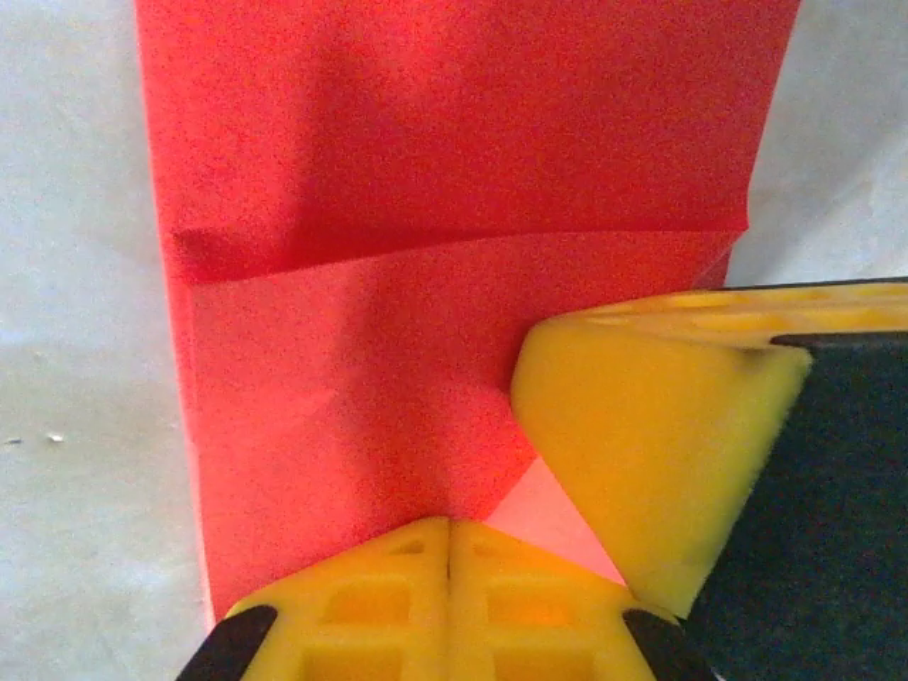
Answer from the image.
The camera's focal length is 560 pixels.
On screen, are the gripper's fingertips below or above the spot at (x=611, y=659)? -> Above
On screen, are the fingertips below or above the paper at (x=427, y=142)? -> Below
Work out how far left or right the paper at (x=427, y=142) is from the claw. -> 0.3 cm left
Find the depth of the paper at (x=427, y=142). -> Roughly 6.8 cm
